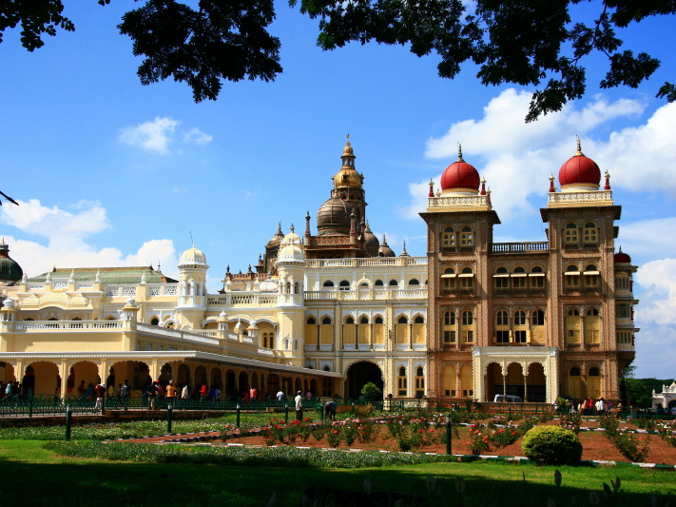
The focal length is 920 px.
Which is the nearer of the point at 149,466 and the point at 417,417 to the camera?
the point at 149,466

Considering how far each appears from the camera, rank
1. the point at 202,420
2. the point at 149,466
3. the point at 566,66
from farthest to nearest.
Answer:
the point at 202,420, the point at 149,466, the point at 566,66

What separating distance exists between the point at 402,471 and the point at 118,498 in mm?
6245

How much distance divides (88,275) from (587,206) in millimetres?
36935

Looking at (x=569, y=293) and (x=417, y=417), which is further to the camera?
(x=569, y=293)

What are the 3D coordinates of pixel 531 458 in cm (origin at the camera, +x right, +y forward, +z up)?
(394, 1873, -416)

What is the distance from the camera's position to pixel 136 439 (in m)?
22.1

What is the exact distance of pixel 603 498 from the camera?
7.89 metres

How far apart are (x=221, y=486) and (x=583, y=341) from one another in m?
47.3

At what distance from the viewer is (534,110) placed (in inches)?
463

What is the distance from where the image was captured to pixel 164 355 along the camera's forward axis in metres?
42.8

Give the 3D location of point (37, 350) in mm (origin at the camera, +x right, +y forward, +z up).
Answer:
(-15094, 45950, -4873)

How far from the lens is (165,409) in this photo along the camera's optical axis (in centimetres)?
3232

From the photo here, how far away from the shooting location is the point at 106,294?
212 ft

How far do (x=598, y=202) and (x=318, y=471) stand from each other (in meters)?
45.8

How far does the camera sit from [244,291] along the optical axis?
64.7m

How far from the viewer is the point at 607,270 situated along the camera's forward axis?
57145mm

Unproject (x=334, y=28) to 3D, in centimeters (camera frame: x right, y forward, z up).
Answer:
(-5, 1132, 278)

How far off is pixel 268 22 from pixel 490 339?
164 feet

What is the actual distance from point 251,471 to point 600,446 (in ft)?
41.2

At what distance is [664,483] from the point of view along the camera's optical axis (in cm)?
1544

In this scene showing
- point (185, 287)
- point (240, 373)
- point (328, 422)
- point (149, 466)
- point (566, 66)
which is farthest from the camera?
point (185, 287)

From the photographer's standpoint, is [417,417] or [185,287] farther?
[185,287]
